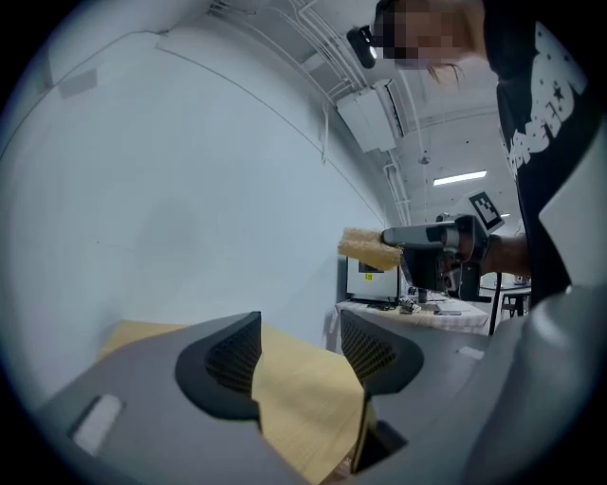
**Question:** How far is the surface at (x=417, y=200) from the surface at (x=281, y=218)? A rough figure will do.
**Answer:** 513 centimetres

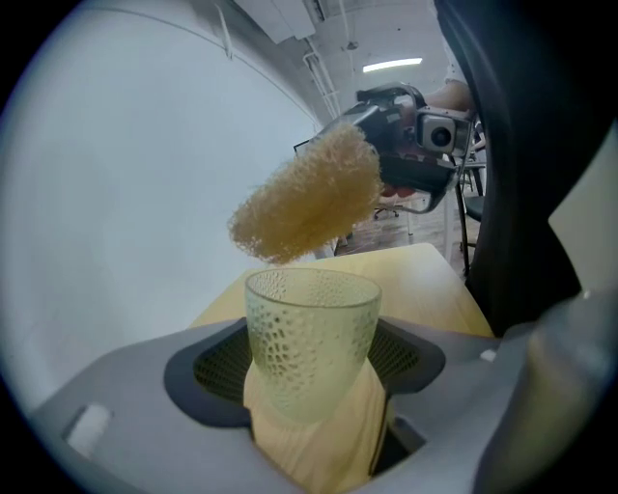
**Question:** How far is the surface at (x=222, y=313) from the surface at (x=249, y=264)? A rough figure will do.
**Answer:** 25 centimetres

